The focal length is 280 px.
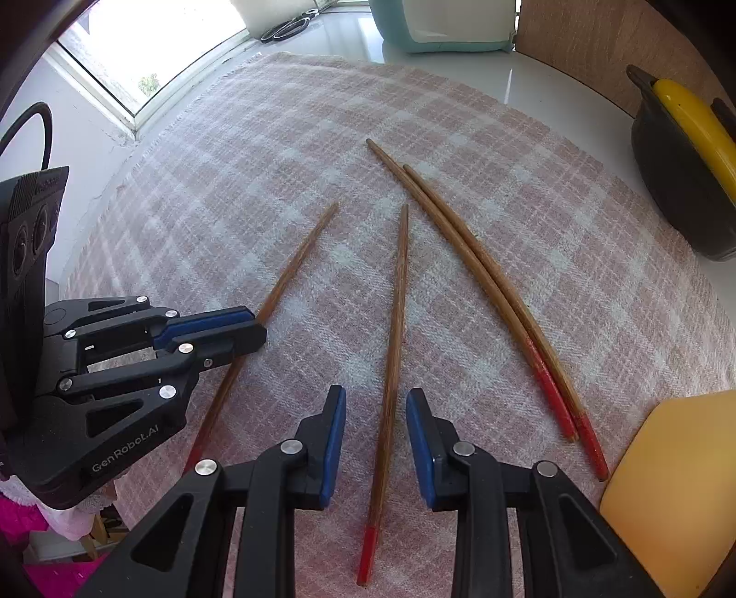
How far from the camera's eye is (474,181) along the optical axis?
150 mm

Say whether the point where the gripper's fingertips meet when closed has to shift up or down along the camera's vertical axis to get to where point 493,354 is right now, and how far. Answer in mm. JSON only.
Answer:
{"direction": "up", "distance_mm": 20}

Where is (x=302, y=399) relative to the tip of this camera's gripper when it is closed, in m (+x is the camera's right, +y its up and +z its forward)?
(-0.037, -0.005, 0.014)

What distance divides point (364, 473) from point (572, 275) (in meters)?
0.155

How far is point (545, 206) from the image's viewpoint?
138mm

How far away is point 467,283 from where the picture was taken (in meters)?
0.139

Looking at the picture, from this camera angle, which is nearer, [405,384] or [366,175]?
[405,384]

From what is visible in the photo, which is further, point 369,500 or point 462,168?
point 462,168

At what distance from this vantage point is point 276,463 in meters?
0.066

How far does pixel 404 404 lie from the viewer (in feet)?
0.438

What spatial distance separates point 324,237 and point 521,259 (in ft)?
0.370

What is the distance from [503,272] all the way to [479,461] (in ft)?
0.329

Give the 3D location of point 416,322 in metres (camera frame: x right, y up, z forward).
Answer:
(0.023, -0.001, 0.140)

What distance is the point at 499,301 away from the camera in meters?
0.128

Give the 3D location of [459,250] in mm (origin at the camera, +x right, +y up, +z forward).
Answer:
(46, 36, 139)

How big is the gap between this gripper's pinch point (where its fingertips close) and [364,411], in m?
0.012

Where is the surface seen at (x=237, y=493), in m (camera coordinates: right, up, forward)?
(-0.036, -0.048, 0.061)

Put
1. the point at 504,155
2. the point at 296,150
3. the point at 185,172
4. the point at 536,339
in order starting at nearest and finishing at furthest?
1. the point at 536,339
2. the point at 504,155
3. the point at 296,150
4. the point at 185,172

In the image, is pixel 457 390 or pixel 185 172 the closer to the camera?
pixel 457 390

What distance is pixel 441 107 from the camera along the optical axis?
0.549ft

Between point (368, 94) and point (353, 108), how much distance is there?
0.026 meters

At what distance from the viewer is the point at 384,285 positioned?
0.482 ft

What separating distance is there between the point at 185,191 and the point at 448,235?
9.32 inches

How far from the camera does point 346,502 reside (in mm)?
127

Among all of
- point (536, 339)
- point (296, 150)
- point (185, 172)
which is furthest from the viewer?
point (185, 172)

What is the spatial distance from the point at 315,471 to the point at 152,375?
0.077 m

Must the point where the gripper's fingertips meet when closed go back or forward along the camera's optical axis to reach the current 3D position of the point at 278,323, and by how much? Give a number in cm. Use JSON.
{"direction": "forward", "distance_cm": 2.5}
